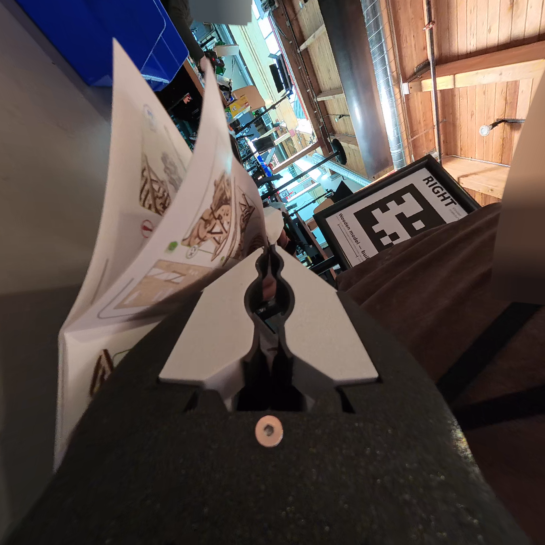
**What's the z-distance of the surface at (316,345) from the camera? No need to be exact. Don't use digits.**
Seven centimetres

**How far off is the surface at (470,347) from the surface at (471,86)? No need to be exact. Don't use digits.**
Four hundred ten centimetres

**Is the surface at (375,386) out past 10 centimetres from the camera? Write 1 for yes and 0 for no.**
0

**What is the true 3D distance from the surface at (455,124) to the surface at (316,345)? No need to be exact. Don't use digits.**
Four hundred fifty-eight centimetres

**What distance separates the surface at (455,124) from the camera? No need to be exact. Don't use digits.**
Three hundred twenty-two centimetres

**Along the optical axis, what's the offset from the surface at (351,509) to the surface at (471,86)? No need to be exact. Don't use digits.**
Two hundred seventy-three centimetres

